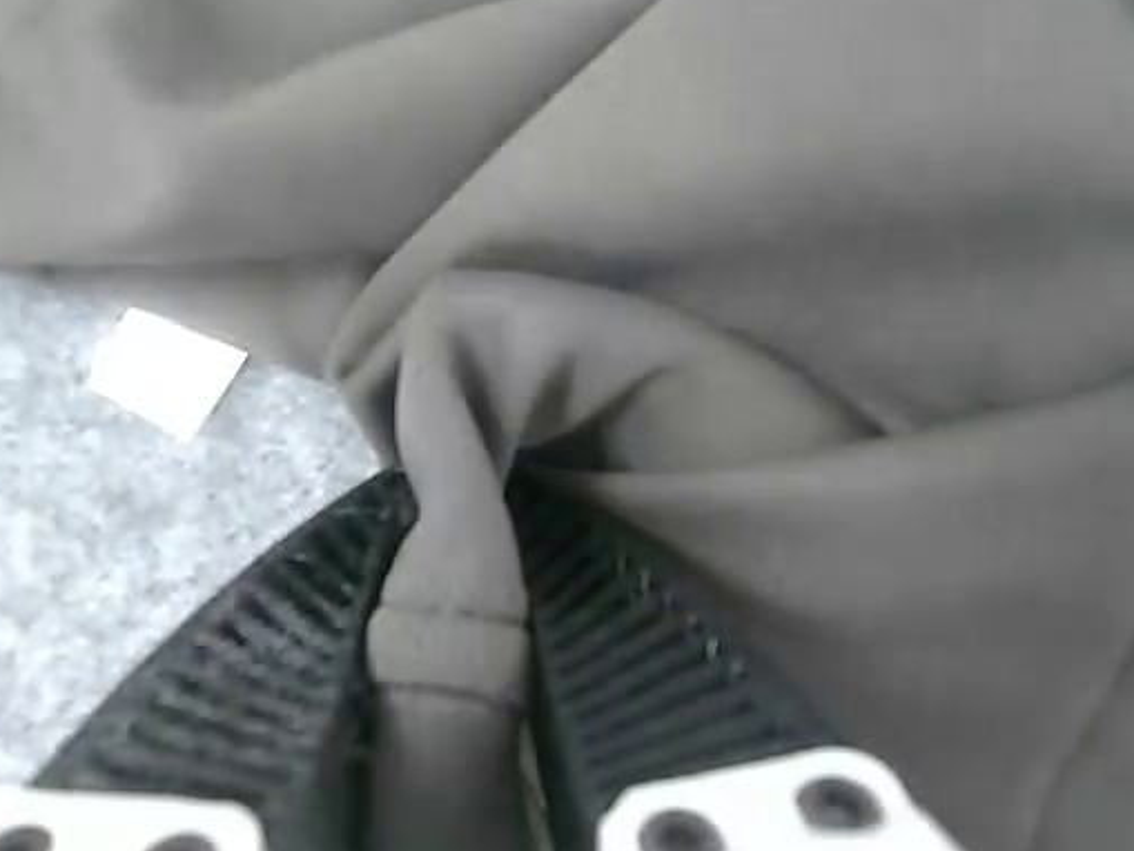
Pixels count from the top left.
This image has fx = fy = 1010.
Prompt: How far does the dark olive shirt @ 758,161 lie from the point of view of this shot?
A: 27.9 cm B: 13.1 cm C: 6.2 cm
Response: B

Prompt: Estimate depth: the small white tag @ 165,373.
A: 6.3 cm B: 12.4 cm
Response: B

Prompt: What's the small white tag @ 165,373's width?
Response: 1.5 cm

